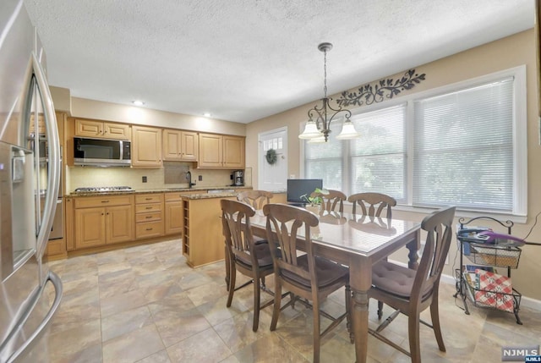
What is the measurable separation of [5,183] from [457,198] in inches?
134

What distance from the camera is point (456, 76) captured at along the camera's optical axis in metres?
2.51

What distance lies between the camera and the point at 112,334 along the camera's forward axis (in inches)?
69.6

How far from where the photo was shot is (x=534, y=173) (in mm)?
2070

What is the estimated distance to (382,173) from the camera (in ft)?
10.5

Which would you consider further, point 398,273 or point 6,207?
point 398,273

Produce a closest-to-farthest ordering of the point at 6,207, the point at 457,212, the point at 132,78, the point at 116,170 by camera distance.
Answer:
1. the point at 6,207
2. the point at 457,212
3. the point at 132,78
4. the point at 116,170

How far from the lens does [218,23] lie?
2008mm

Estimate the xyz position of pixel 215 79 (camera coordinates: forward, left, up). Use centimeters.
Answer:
(312, 76, 140)

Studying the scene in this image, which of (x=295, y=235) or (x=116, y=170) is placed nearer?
(x=295, y=235)

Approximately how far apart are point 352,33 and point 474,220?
2.26 m

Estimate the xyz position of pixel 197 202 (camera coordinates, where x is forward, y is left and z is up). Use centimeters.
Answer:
(299, 96, -28)

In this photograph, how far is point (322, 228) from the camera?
1.90 m

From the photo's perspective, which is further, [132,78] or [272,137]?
[272,137]

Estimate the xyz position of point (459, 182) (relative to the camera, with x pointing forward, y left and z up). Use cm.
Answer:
(253, -209, -1)

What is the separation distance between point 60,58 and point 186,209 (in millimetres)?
2206

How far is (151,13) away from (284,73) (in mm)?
1584

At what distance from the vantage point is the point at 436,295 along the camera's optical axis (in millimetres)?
1572

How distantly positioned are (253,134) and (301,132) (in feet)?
5.37

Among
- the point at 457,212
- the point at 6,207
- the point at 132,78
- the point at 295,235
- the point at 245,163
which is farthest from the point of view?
the point at 245,163

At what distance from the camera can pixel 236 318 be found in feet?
6.40

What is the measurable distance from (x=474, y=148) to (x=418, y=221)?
998 millimetres

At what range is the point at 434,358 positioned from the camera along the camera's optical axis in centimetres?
153
